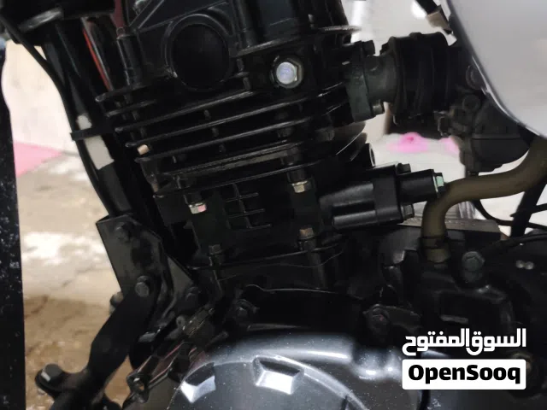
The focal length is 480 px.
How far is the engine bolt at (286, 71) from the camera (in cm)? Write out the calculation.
Edges: (288, 58), (288, 88)
Real size ≈ 2.1 cm
Size in the image = 88 - 58 = 30 px
Depth = focal length × real size / size in the image = 480 × 2.1 / 30 = 33.6 cm
